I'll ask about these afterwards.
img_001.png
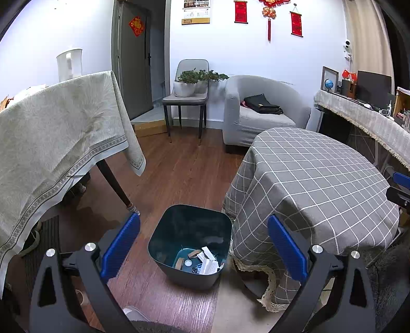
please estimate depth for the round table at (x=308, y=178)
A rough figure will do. 27 centimetres
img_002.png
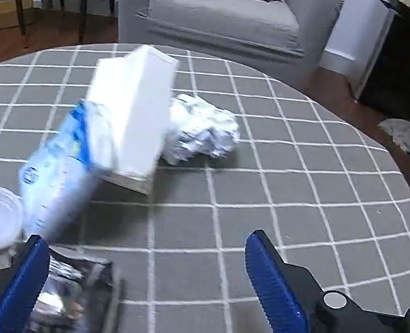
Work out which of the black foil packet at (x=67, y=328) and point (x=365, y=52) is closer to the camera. the black foil packet at (x=67, y=328)
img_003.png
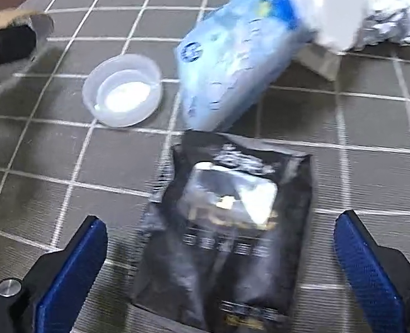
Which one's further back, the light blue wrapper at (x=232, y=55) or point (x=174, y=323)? the light blue wrapper at (x=232, y=55)
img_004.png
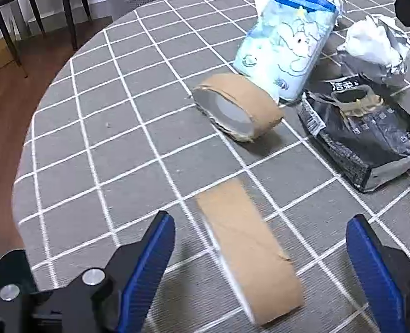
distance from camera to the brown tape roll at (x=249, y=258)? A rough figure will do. 11 centimetres
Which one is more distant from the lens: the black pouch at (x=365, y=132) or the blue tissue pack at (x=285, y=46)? the blue tissue pack
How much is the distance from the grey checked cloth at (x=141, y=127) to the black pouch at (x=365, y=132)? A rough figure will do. 14 centimetres
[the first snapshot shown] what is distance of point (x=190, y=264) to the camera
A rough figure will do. 59 centimetres
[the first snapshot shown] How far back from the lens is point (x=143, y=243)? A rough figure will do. 67 centimetres
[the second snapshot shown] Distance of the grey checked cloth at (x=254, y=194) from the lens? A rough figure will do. 23 centimetres
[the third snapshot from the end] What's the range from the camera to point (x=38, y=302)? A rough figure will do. 12 centimetres
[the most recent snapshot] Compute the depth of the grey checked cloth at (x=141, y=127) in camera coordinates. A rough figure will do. 20 centimetres
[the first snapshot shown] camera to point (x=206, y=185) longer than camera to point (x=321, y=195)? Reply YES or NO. YES
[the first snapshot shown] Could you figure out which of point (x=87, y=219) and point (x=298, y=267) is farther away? point (x=87, y=219)
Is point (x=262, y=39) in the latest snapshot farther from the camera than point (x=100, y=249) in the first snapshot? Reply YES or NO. YES
